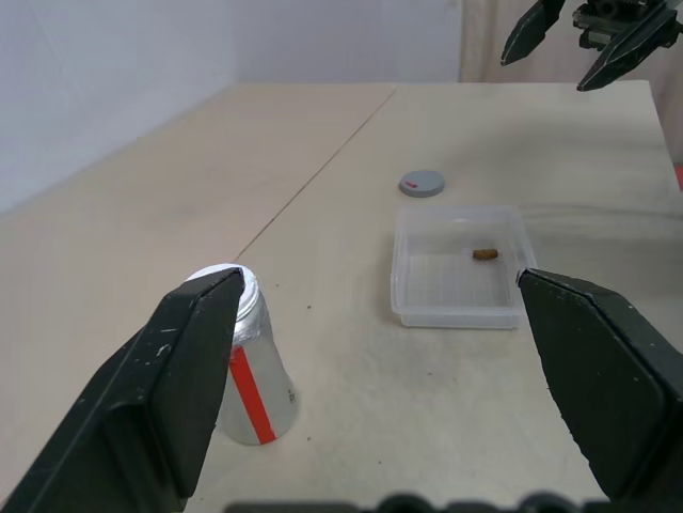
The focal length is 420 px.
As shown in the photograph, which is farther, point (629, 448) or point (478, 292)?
point (478, 292)

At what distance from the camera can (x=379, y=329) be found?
0.308 m

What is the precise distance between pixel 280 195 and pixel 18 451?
0.322 m

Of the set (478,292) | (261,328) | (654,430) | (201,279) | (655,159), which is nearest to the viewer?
(654,430)

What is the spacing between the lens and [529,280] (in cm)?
10.1

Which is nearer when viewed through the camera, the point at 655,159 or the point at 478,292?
the point at 478,292

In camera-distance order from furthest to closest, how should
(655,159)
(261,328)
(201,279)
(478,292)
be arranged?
(655,159) → (478,292) → (261,328) → (201,279)

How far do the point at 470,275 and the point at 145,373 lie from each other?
30.9 cm

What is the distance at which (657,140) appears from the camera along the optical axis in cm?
48.2

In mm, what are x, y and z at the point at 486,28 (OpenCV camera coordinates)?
(379, -602, 1091)

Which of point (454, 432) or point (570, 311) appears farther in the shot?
point (454, 432)

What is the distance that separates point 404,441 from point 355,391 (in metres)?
0.045

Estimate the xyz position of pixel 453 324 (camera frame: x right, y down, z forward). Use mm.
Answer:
(80, 48, 303)

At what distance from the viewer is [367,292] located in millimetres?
340

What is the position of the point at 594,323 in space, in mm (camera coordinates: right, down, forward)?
(45, 12, 74)

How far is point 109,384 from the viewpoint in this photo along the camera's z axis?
0.199ft

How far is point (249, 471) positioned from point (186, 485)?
0.625ft

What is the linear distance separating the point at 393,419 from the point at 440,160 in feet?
1.125

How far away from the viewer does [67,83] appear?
0.605 m

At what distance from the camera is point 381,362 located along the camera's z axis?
0.286 metres

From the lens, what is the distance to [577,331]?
0.258 ft

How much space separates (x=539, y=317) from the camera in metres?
0.095

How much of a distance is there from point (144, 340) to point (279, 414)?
201mm
